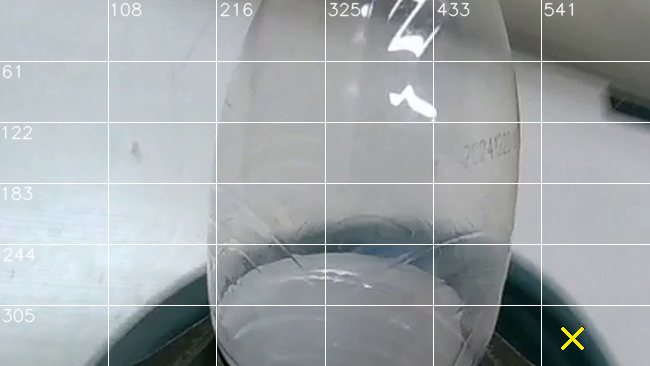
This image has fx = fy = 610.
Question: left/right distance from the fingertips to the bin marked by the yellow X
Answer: right by 82 millimeters

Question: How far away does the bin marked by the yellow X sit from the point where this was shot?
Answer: roughly 226 millimeters

